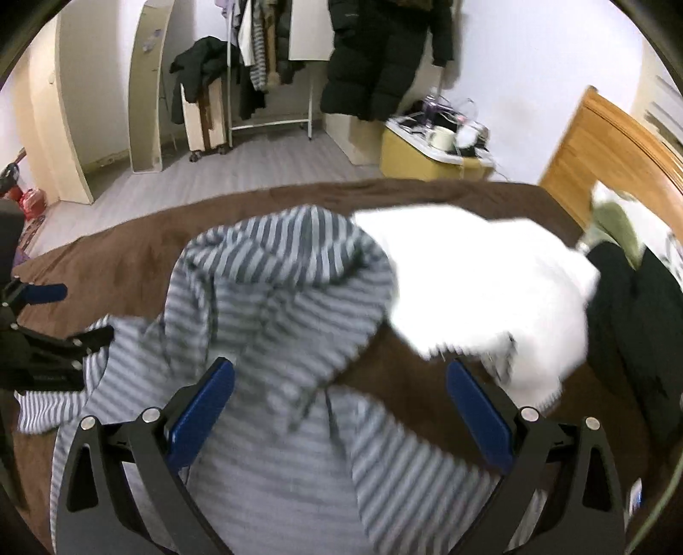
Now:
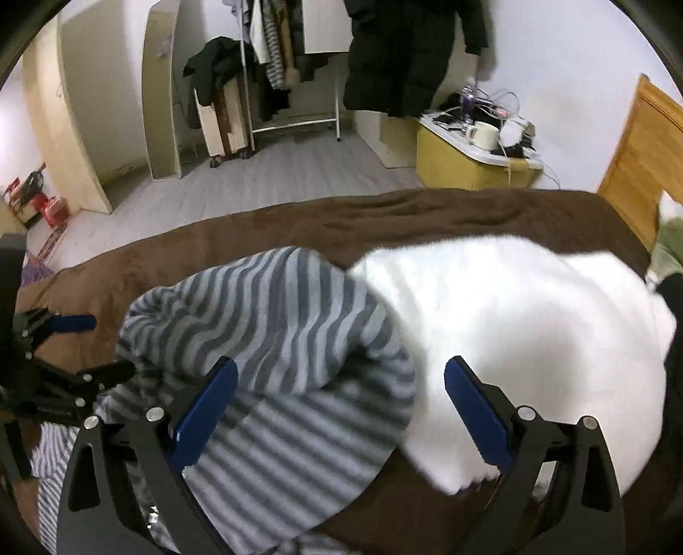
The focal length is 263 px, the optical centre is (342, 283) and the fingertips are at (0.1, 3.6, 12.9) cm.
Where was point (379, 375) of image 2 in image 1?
[370, 275]
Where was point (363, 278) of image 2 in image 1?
[356, 224]
